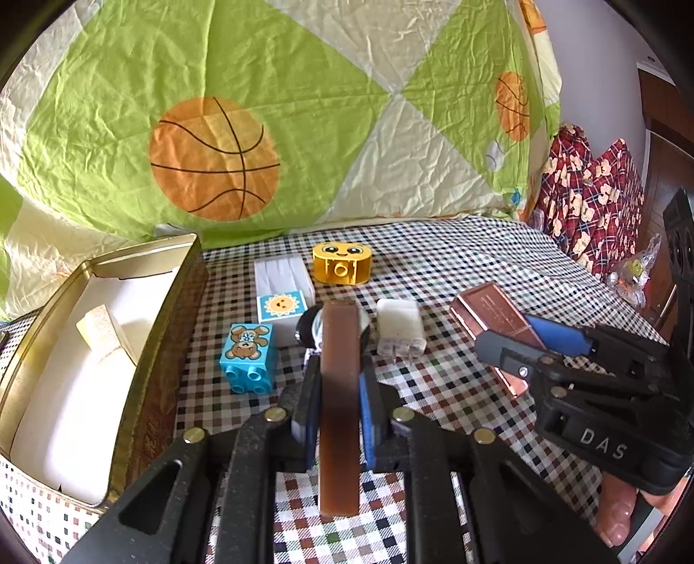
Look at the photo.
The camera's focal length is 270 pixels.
- I need to know: is the surface at (361,283) nearer the camera than the surface at (507,128) is?
- Yes.
- the depth at the surface at (167,346) (m)? Round it.
- 0.16 meters.
- how far is it the surface at (507,128) to the surface at (365,172)
Measure in m. Round it.
- 0.34 meters.
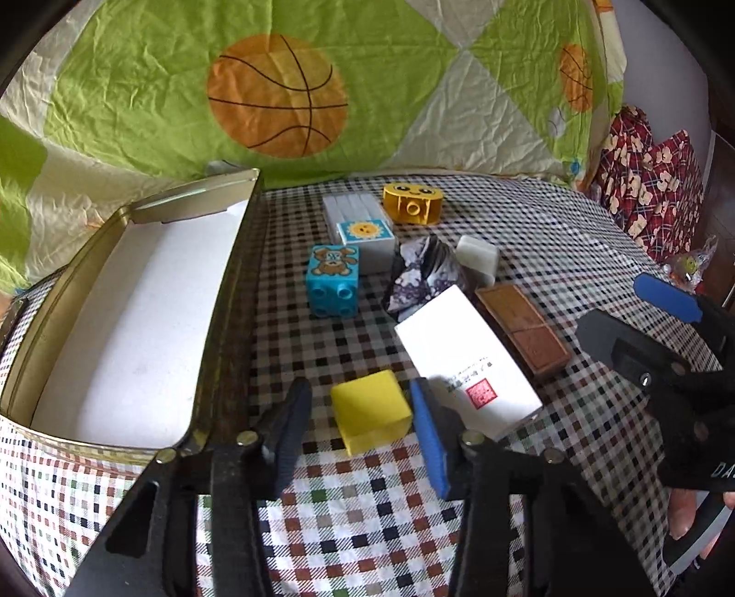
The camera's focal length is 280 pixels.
- I need to know: is the surface at (274,120) nearer the camera than the surface at (308,447) is?
- No.
- the depth at the surface at (121,306) (m)? Round it.
- 0.18 meters.
- how far is it the surface at (274,120) to the surface at (499,179)
Measure in m. Round it.
- 0.36 meters.
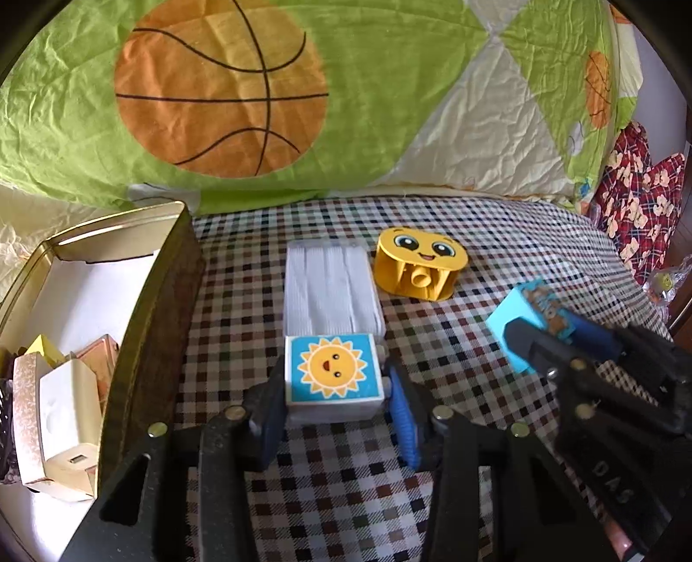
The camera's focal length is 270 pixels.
- I need to know: is the surface at (359,115) nearer the camera than the surface at (189,356) is?
- No.
- the depth at the surface at (167,243) (m)? Round it.
- 0.12 meters.
- how far is it the surface at (184,445) to the surface at (189,356)
Measure in m. Round it.
- 0.08 meters.
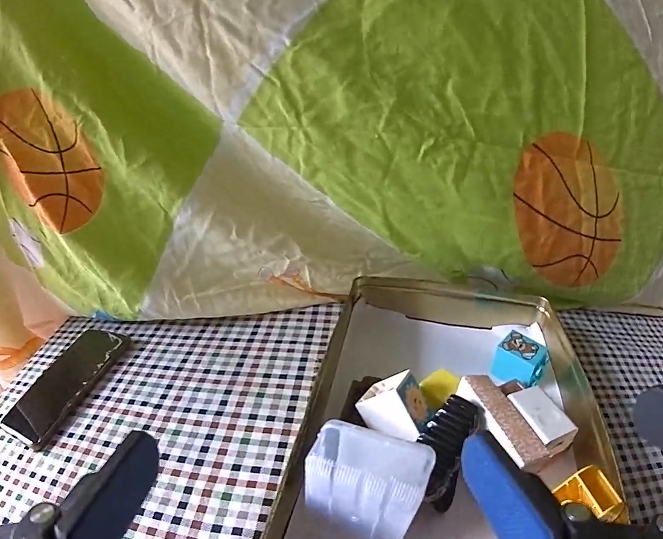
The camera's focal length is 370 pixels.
- I need to know: is the surface at (241,159) nearer the camera than the surface at (578,512) is?
- No.
- the depth at the surface at (408,126) (m)? Round it.
- 0.27 meters.
- how far is it the surface at (447,53) to the surface at (578,512)
Measure in m. Round it.
- 0.30 meters.
